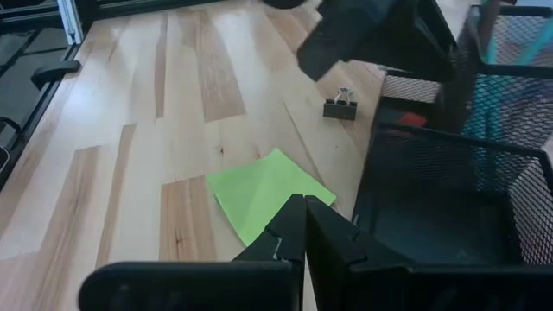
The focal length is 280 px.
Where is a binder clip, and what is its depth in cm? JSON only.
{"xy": [340, 109], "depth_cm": 28.8}
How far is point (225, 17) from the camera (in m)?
0.513
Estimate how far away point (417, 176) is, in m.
0.213
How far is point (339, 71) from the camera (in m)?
0.356
